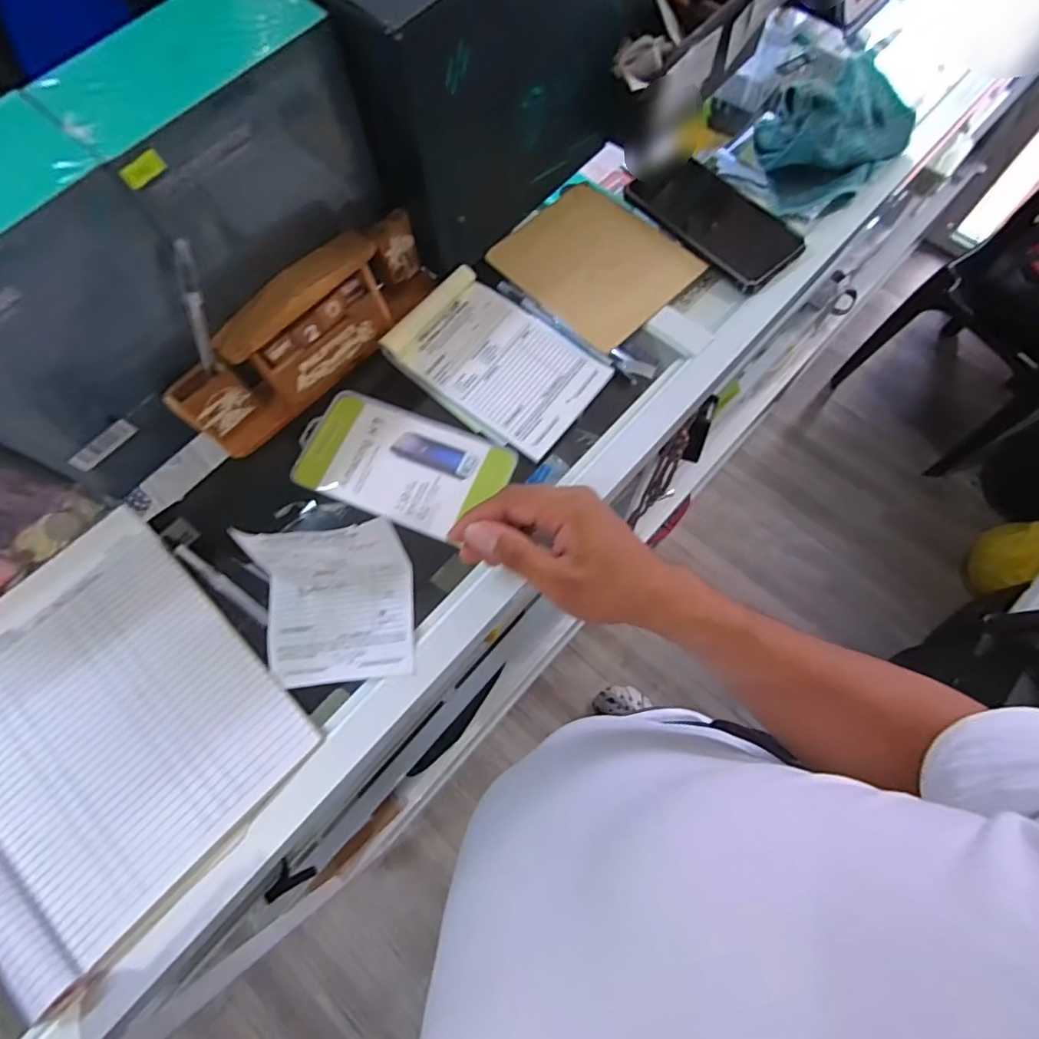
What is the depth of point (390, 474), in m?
0.445
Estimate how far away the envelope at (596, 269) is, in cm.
50.9
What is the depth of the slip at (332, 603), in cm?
38.2
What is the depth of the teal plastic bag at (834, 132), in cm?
50.2
